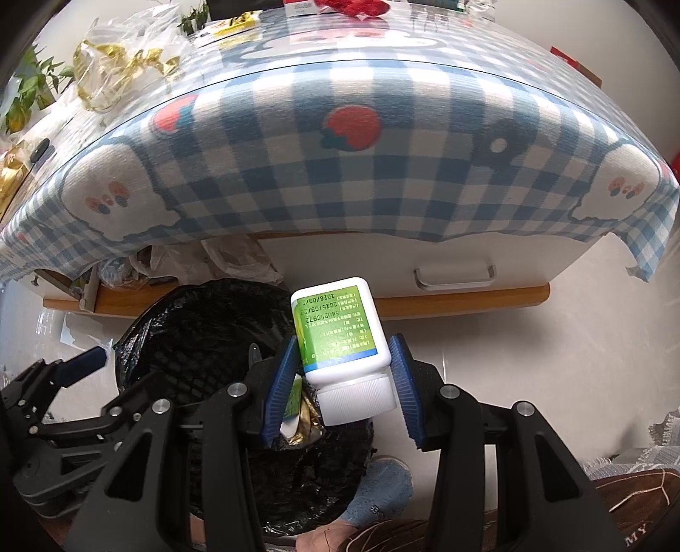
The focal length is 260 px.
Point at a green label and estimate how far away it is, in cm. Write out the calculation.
Location: (340, 335)
Endpoints: (297, 336), (367, 319)
Size in pixels = sqrt((367 - 297)^2 + (336 - 319)^2) = 72 px
Physical size: about 3.3 cm
Depth = focal length * physical size / size in pixels = 260 * 3.3 / 72 = 11.9 cm
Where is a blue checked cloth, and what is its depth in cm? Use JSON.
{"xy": [340, 178], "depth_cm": 11.5}
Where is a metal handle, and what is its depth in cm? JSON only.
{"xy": [455, 285], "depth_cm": 28.3}
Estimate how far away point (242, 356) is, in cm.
39.8
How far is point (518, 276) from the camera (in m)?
0.307
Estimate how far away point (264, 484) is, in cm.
25.1
